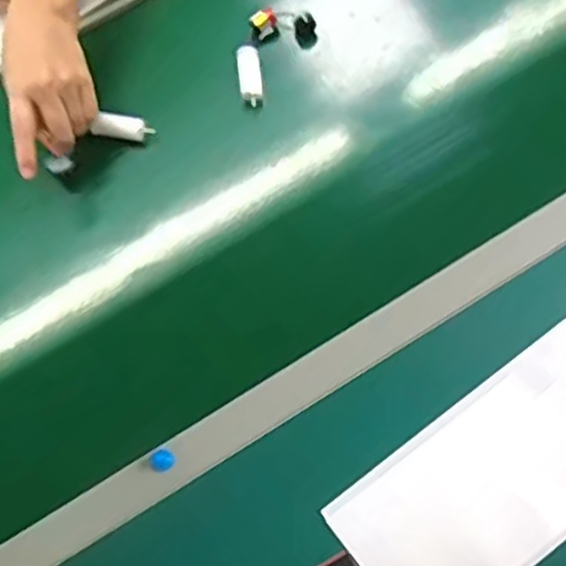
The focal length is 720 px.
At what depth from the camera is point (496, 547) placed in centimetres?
59.0

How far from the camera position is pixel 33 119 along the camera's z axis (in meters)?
0.68

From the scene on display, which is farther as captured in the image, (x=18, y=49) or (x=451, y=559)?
(x=18, y=49)

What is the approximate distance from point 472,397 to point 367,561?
175mm

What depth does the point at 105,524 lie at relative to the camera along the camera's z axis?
2.040ft

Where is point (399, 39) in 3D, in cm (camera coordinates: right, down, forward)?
(12.3, -25.0, 77.2)

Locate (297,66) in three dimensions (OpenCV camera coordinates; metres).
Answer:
(0.019, -0.225, 0.791)

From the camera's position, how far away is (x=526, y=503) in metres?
0.59

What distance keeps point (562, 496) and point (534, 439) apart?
0.05 m

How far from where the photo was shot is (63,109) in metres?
0.70

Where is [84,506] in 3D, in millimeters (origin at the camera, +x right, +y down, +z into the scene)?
(-171, 195, 637)

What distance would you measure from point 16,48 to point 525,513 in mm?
602

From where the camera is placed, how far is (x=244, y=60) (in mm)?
748

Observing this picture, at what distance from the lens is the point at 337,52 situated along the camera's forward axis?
30.98 inches

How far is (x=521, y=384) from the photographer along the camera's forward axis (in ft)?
2.10

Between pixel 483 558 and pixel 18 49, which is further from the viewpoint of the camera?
pixel 18 49

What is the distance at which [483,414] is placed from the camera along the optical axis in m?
0.63

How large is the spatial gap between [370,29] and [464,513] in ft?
1.63

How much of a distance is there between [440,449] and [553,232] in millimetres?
241

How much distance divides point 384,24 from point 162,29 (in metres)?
0.24
